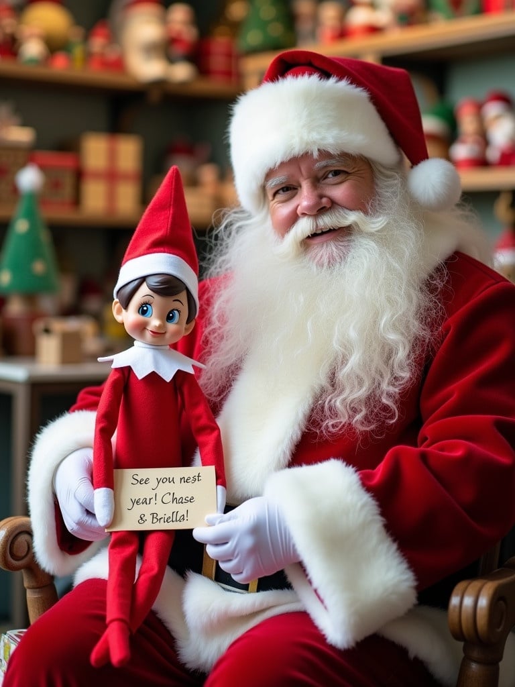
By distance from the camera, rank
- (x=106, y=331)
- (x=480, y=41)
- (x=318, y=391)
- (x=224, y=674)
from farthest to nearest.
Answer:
(x=106, y=331) > (x=480, y=41) > (x=318, y=391) > (x=224, y=674)

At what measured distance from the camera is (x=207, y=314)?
1.65 metres

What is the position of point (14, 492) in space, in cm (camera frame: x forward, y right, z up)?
(244, -62, -38)

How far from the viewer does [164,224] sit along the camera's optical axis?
1.36m

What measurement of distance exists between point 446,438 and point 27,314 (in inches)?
68.1

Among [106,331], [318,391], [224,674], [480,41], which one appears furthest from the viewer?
[106,331]

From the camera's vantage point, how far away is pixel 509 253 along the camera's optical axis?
2578 millimetres

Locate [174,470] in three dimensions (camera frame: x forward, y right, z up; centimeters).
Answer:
(130, -11, -17)

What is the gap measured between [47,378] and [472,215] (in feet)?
4.09

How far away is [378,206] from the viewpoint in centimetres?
153

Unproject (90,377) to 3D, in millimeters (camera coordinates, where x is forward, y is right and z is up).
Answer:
(2508, -438, -89)

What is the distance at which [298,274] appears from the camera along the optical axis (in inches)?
59.9

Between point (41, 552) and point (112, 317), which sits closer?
point (41, 552)

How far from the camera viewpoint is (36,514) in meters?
1.45

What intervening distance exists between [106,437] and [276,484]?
0.81 ft

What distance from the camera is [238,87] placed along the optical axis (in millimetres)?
3410

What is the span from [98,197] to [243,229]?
5.11 feet

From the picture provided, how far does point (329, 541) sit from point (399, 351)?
0.33 metres

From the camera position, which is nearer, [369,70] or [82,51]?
[369,70]

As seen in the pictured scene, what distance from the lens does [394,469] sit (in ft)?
4.09

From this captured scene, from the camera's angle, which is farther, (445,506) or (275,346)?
(275,346)

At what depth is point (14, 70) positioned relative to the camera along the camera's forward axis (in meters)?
3.00

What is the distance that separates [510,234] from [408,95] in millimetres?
1147
